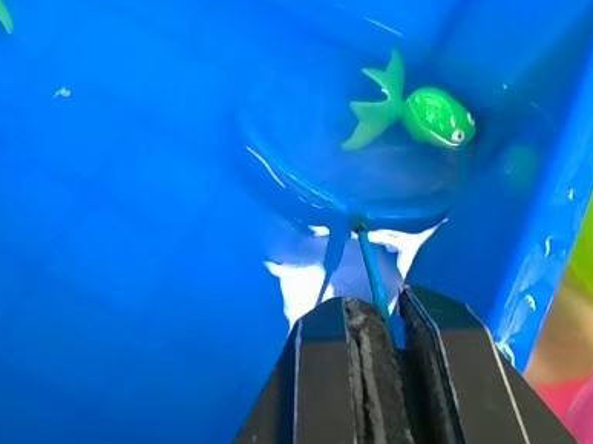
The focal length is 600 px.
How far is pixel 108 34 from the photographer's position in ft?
0.621

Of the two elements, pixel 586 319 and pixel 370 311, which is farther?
pixel 586 319

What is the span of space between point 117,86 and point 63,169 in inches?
1.18

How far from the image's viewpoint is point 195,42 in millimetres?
192

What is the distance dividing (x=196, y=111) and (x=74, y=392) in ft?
0.288

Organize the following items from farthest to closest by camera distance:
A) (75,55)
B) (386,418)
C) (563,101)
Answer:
(75,55), (563,101), (386,418)

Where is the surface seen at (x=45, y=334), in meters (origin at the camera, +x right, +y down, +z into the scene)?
(-0.066, 0.030, 0.160)

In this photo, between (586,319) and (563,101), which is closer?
(563,101)

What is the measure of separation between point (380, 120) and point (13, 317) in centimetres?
12.0

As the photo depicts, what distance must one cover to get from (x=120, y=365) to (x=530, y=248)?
0.108 metres

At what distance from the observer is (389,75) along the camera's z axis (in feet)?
0.634

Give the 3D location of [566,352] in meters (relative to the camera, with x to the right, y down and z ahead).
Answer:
(0.087, 0.042, 0.186)

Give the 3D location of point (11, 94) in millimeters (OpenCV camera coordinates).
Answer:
(-83, -37, 180)

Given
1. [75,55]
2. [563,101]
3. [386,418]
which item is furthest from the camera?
[75,55]

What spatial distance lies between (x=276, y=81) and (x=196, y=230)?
0.054 metres

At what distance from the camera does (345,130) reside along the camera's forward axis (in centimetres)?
18.8

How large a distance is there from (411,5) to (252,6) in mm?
51

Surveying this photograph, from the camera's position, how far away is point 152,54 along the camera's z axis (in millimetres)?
189

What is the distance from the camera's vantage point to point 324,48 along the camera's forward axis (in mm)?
195

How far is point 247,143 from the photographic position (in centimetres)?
18.4

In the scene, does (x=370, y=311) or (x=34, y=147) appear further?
(x=34, y=147)

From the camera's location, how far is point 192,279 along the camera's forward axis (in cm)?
17.0

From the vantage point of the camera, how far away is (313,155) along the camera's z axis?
0.185 meters
